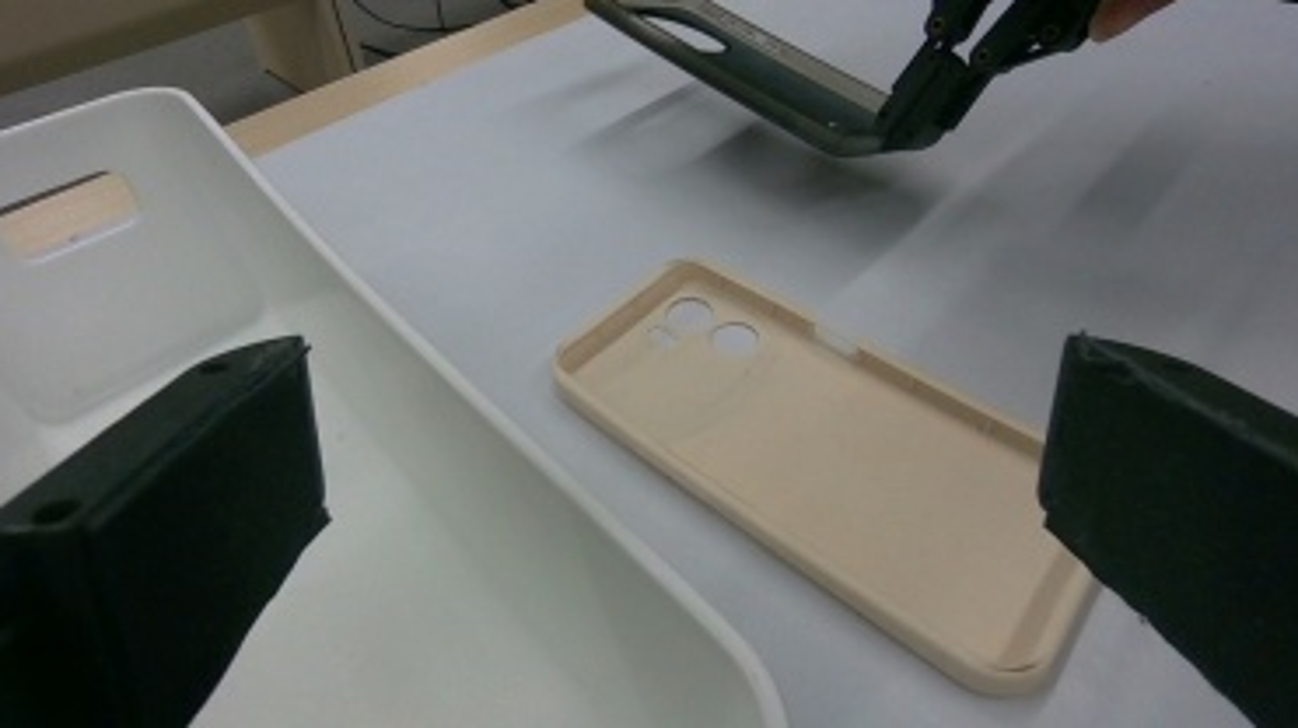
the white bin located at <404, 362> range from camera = 17cm
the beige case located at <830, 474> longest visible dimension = 17cm
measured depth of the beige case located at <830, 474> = 23cm
